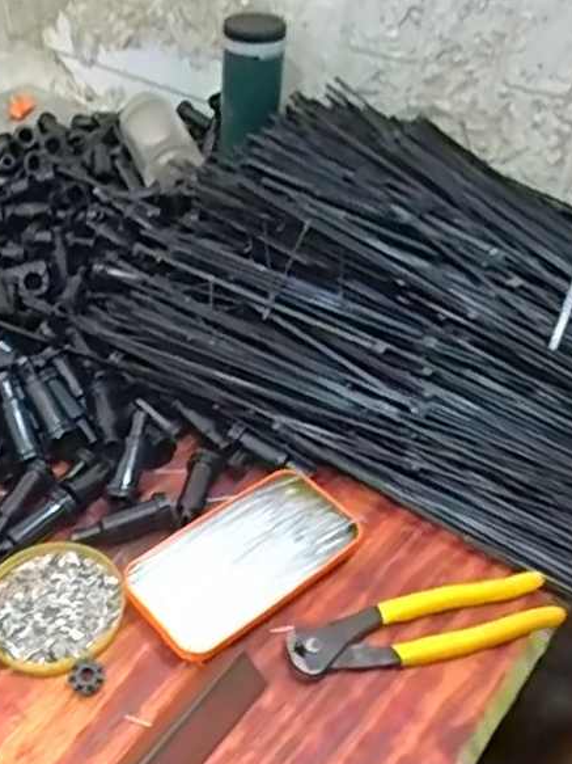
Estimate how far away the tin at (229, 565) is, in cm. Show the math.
Edge pixels: (150, 625), (331, 495)
Physical size parallel to the image plane ≈ 13.9 cm
Size in the image = √((331 − 150)² + (625 − 495)²) = 223 px
Focal length ≈ 810 px
Depth = focal length × physical size ÷ size in the image = 810 × 13.9 ÷ 223 = 50.5 cm
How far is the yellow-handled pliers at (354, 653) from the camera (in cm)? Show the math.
Edge pixels: (293, 667), (559, 607)
Physical size parallel to the image plane ≈ 16.0 cm
Size in the image = √((559 − 293)² + (667 − 607)²) = 273 px
Depth = focal length × physical size ÷ size in the image = 810 × 16.0 ÷ 273 = 47.5 cm
